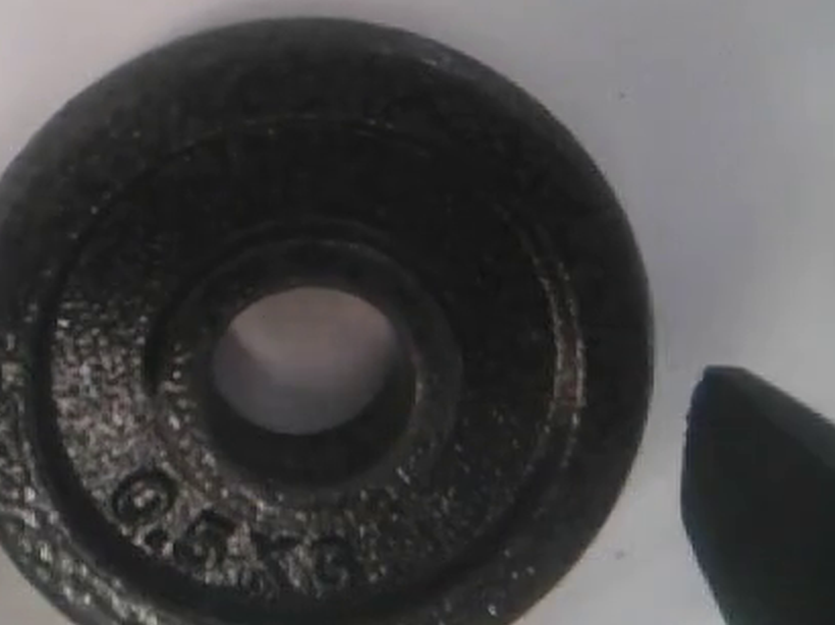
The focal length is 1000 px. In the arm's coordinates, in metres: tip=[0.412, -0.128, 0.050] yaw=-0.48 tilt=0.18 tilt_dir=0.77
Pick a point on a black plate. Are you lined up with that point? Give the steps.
Black plate: pixel (300, 351)
Going straight down, the gripper lands at: (293, 363)
Gap right in the image ≈ 0.000 m
Gap up in the image ≈ 0.001 m
Image right, in the arm's axes = (cos(yaw), sin(yaw)) = (cos(-0.48), sin(-0.48)) = (0.887, -0.462)
Image up, in the arm's axes = (-sin(yaw), cos(yaw)) = (0.462, 0.887)
Move = gap right * image right + gap up * image up = 0.000 * (0.887, -0.462) + 0.001 * (0.462, 0.887) = (0.000, 0.001) m
New position = tip + move = (0.412, -0.128) + (0.000, 0.001) = (0.412, -0.127) m
Length of the move = sqrt(0.000^2 + 0.001^2) = 0.001 m
Lined up (within 0.02 m)? 0.001 < 0.02, so yes
